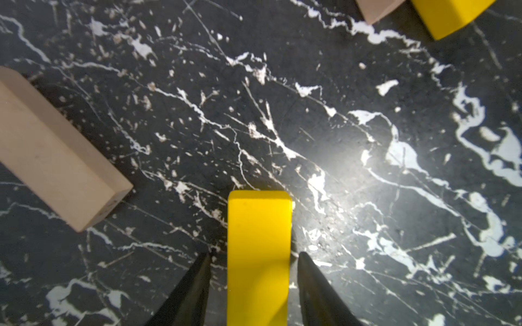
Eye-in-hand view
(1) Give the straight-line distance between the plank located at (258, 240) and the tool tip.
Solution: Distance is 2.8 cm.
